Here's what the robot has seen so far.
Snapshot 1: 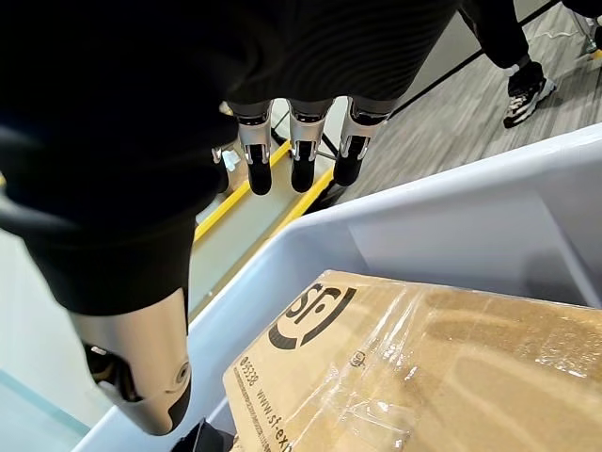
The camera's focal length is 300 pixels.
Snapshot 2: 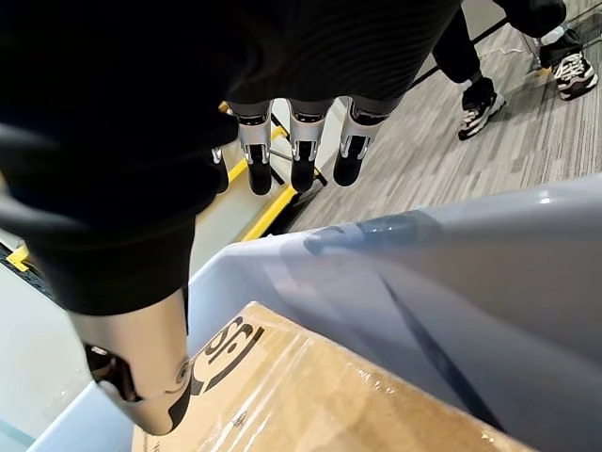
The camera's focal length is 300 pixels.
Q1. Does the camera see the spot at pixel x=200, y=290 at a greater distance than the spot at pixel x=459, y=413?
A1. Yes

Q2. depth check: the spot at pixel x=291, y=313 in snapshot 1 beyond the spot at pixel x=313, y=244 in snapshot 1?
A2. No

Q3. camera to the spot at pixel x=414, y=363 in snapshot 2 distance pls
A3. 17.3 centimeters

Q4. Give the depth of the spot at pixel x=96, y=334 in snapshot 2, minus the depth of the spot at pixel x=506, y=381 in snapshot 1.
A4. -3.3 centimeters

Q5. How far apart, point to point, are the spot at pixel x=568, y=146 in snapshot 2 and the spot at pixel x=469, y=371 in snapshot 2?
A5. 90.9 centimeters

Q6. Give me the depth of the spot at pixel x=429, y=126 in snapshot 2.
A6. 141.2 centimeters

